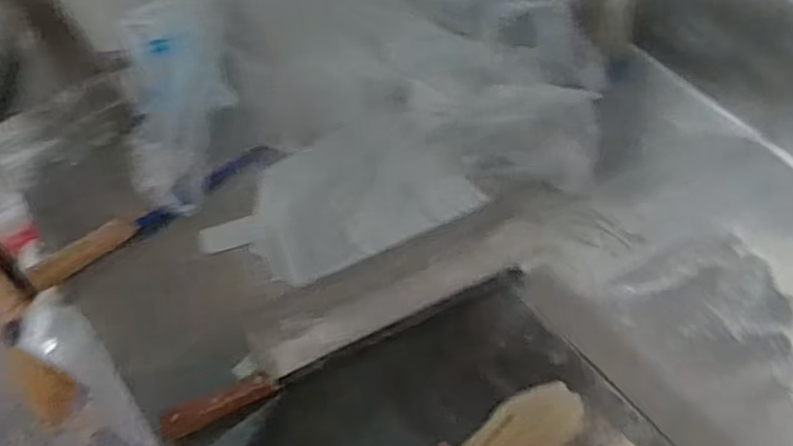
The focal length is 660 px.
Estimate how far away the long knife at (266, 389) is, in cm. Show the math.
Opposite edges: (161, 430), (520, 275)
Real size parallel to the image plane ≈ 40.9 cm
Size in pixels = √((520 − 161)² + (430 − 275)²) = 391 px
Distance from the camera = focal length × real size ÷ size in pixels = 660 × 40.9 ÷ 391 = 69.0 cm
